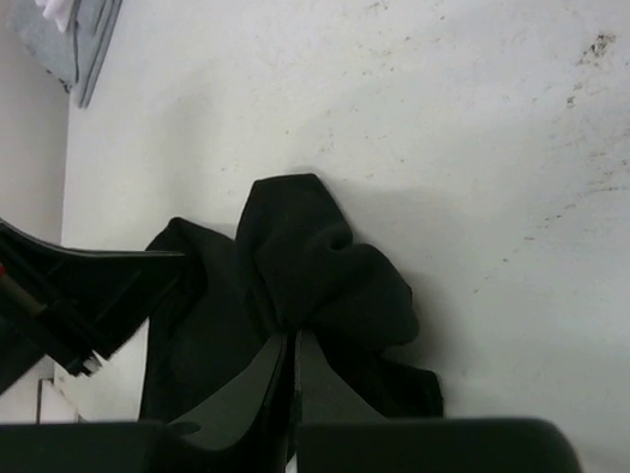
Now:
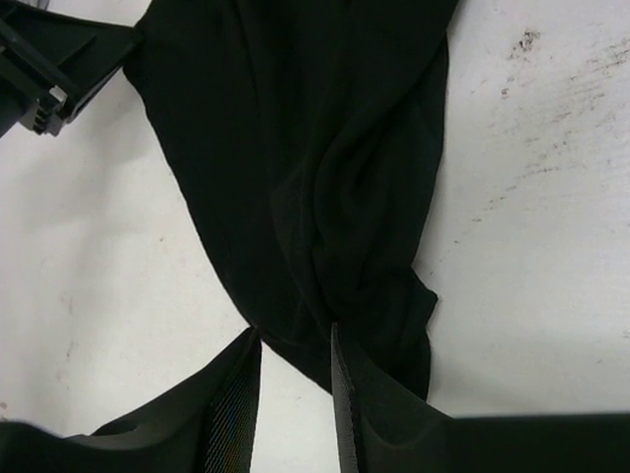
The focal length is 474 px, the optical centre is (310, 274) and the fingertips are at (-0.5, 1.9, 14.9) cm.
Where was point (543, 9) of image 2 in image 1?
[621, 9]
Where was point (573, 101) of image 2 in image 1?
out of view
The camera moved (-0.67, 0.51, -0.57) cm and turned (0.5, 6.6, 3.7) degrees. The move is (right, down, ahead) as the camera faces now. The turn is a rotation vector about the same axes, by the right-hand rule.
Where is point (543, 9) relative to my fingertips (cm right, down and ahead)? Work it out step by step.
Match in image 1: (621, 9)
Lens distortion: small
Corrected for the turn = (621, 9) rotated by (-0.5, -6.6, -3.7) degrees = (531, 14)
Disparity in x = 531 − 543 = -12 px
Pixels from centre = 531 − 310 = 221 px
Depth = (focal length × move right − pixels from centre × move ahead) / disparity = (474 × (-0.67) − 221 × (-0.57)) / (-12) = (-317.58 − (-125.97)) / (-12) = -191.61 / (-12) = 16.0 cm
Right of the camera ≈ 8.0 cm
Down from the camera ≈ -9.1 cm
Offset = (right, down, depth) − fingertips = (8.0, -9.1, 16.0) − (-0.5, 1.9, 14.9) = (8.5, -11.0, 1.1) cm
Is that point where the fingertips would close? no
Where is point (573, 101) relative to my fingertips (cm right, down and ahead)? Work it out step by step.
Match in image 1: out of view, so can't triangulate
Estimated depth ≈ 16.2 cm
Right of the camera = (x − centre x) × depth / focal length = (573 − 310) × 16.2 / 474 = 9.0 cm
Down from the camera = (y − centre y) × depth / focal length = (101 − 274) × 16.2 / 474 = -5.9 cm
Offset = (right, down, depth) − fingertips = (9.0, -5.9, 16.2) − (-0.5, 1.9, 14.9) = (9.5, -7.8, 1.3) cm
Is that point where the fingertips would close? no
